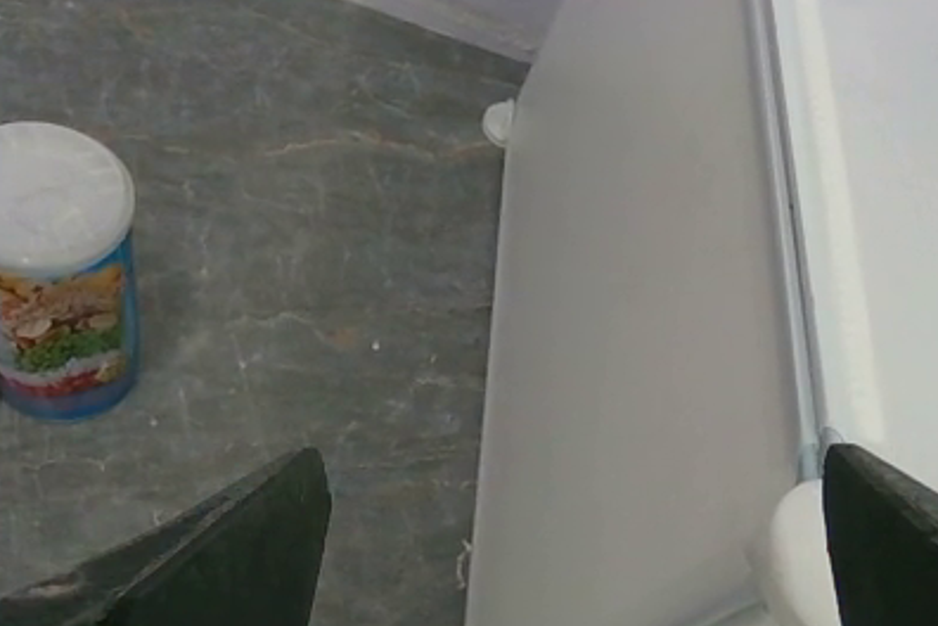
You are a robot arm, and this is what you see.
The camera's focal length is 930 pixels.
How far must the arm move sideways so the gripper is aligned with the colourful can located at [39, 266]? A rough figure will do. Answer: Left 0.19 metres.
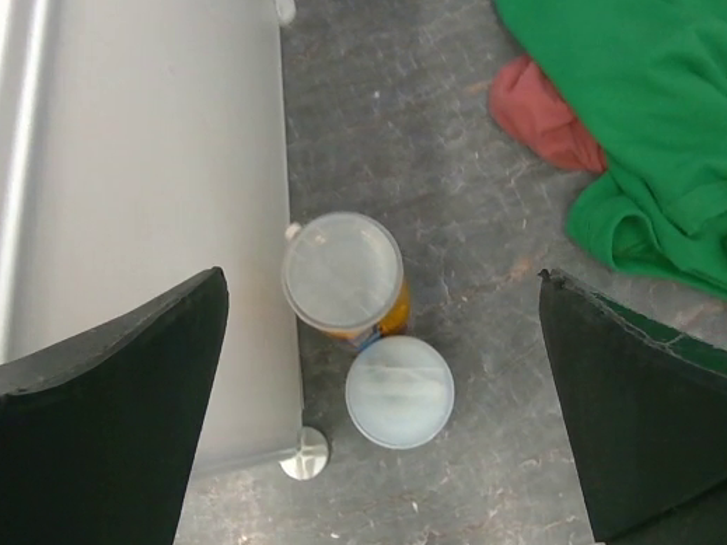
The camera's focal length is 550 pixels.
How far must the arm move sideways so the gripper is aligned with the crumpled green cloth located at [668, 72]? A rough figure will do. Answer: Right 0.20 metres.
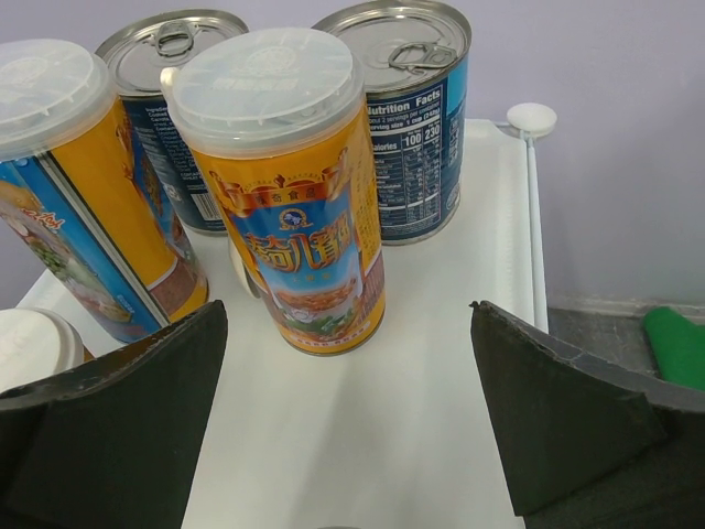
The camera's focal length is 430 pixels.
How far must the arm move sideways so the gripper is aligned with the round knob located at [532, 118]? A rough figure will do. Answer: Right 0.14 metres.
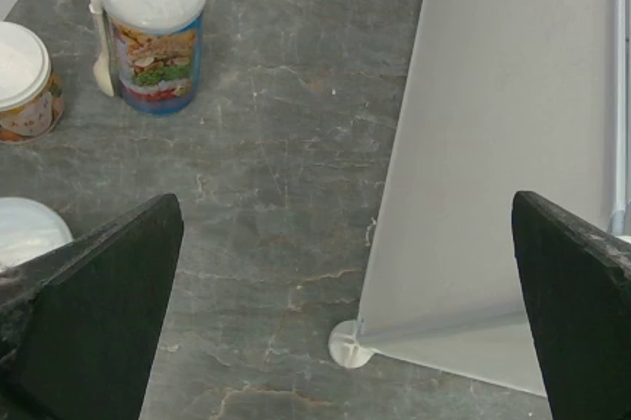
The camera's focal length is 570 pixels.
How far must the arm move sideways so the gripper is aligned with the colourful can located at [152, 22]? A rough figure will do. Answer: Left 0.12 metres.
